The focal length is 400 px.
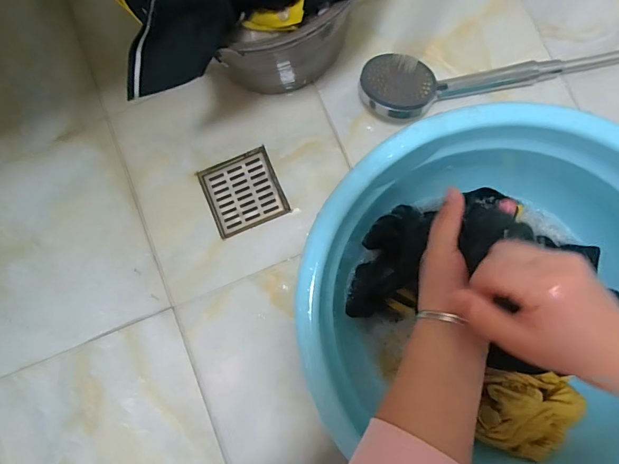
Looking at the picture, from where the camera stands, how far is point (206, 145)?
1.891ft

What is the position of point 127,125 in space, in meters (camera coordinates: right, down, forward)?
(-0.272, -0.159, 0.596)

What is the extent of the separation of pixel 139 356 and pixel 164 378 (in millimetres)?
51

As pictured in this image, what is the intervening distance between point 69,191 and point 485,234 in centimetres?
57.9

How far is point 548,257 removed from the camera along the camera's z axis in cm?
26.5

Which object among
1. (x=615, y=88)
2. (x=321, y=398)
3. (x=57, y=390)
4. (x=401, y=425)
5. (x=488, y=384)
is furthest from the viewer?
(x=57, y=390)

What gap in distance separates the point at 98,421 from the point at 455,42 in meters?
0.74

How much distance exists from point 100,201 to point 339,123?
369 millimetres

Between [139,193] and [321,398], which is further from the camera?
[139,193]

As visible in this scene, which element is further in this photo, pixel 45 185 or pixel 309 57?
pixel 45 185

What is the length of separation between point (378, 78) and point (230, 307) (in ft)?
1.18

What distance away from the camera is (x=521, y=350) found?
0.27 meters

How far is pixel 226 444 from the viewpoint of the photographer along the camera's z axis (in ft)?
1.76

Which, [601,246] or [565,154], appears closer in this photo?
[565,154]

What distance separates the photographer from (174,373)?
0.56m

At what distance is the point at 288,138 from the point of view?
56.3cm

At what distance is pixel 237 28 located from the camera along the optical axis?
0.41m

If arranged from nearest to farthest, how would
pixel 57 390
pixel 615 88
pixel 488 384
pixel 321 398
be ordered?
pixel 321 398 < pixel 488 384 < pixel 615 88 < pixel 57 390

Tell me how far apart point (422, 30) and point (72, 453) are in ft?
2.59

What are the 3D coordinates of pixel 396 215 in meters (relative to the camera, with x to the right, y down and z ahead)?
(0.100, -0.019, 0.462)

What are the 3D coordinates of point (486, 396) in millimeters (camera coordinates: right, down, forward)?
(182, 170, 411)

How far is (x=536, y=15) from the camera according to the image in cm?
54.0

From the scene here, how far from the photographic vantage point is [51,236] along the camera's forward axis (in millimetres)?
614
